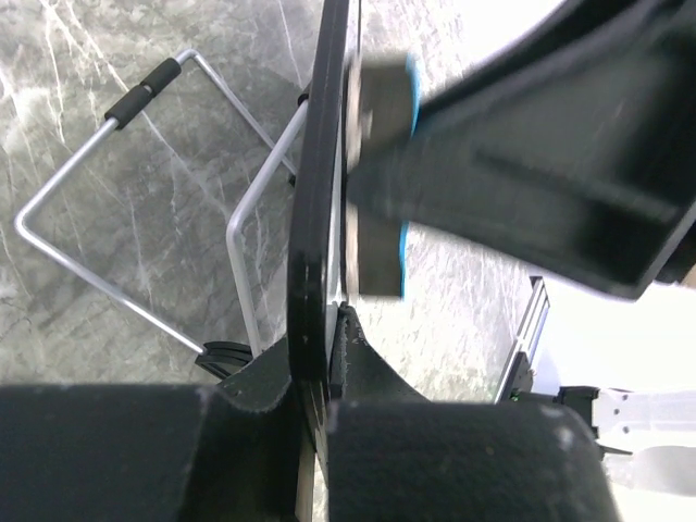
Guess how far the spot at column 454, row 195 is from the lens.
~112 millimeters
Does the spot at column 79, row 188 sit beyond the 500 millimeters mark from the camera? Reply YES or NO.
NO
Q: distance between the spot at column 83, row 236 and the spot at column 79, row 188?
~24 millimeters
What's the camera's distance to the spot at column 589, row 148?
~103 millimeters
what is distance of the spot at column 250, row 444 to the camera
~47 millimeters
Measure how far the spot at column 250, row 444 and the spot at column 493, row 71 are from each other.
~113 millimeters
